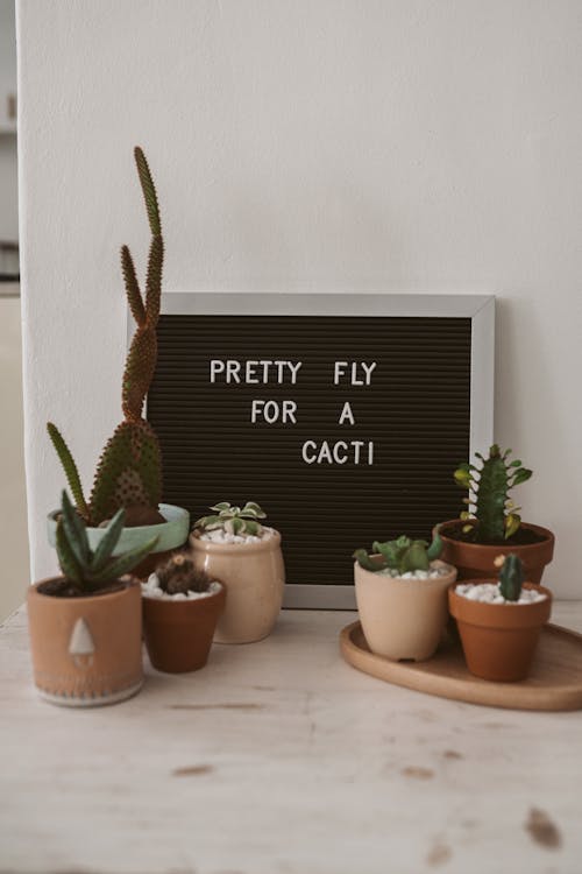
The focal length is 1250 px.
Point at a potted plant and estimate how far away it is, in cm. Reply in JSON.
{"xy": [135, 435], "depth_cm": 99.6}
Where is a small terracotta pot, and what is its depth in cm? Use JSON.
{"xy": [86, 646], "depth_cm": 86.2}
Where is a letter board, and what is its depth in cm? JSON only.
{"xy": [323, 416], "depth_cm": 108.1}
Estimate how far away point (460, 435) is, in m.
1.07
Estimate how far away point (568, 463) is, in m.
1.09
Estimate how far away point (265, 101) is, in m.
1.07
